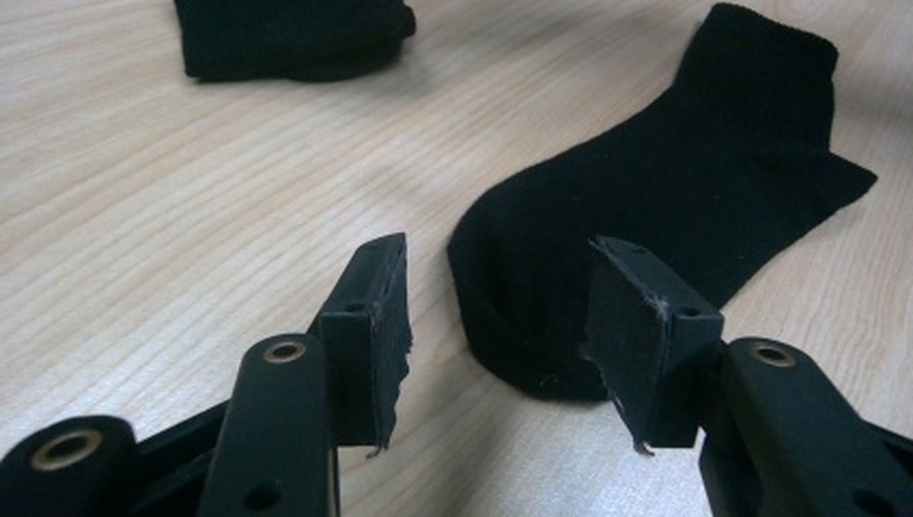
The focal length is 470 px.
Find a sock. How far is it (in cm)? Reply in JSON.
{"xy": [711, 179], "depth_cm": 18.6}
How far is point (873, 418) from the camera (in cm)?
13.8
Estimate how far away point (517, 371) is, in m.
0.13
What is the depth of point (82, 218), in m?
0.14
